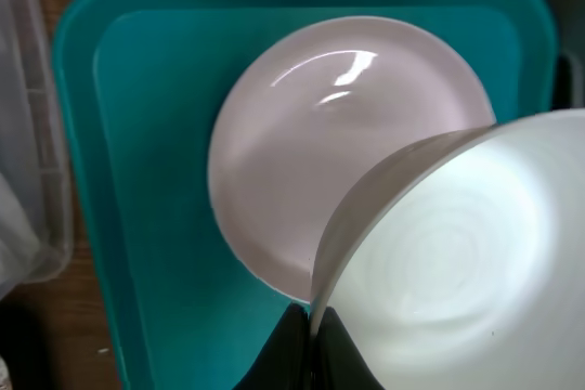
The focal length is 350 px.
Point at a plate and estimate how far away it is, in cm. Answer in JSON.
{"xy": [321, 141], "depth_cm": 22.9}
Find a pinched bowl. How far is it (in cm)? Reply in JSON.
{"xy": [483, 249], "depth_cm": 13.3}
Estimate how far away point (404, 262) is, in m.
0.13
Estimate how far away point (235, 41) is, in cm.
21.1
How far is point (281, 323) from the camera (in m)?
0.08
